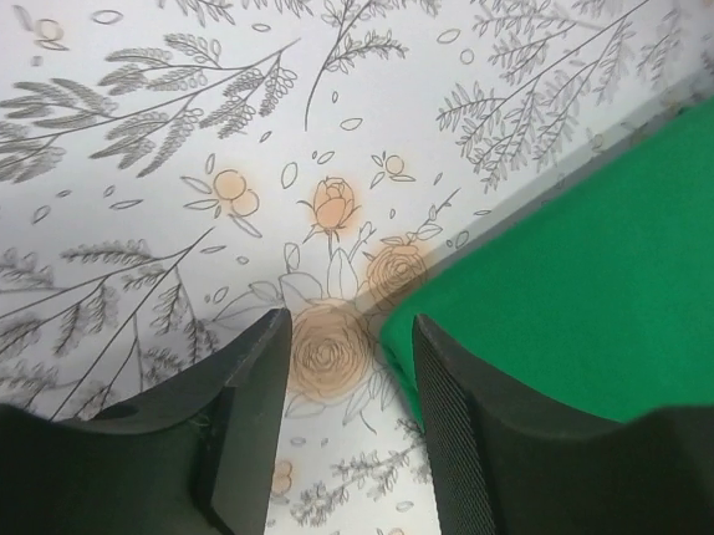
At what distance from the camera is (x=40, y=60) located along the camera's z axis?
13.9cm

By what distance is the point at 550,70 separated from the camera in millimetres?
215

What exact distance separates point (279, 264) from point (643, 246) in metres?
0.164

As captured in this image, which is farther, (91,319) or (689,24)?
(689,24)

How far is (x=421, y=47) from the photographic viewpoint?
7.41 inches

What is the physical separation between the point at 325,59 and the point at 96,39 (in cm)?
7.4

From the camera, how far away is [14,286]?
14.4 centimetres

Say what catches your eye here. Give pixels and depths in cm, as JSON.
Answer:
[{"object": "green shirt", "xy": [611, 284], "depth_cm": 21.5}]

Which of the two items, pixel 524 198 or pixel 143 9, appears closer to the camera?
pixel 143 9

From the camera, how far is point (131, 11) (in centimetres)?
14.7

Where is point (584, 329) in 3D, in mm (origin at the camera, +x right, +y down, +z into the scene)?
(99, 27, 212)

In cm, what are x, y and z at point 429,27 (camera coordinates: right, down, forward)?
(2.8, -9.3, 18.9)

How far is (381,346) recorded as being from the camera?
7.75 inches

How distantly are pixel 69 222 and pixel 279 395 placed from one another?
0.084m

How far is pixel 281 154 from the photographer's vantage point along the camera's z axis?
6.75 inches

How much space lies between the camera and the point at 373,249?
0.626 feet

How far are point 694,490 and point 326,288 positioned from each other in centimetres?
15.6

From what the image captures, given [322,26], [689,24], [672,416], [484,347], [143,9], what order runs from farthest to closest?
1. [689,24]
2. [484,347]
3. [322,26]
4. [143,9]
5. [672,416]
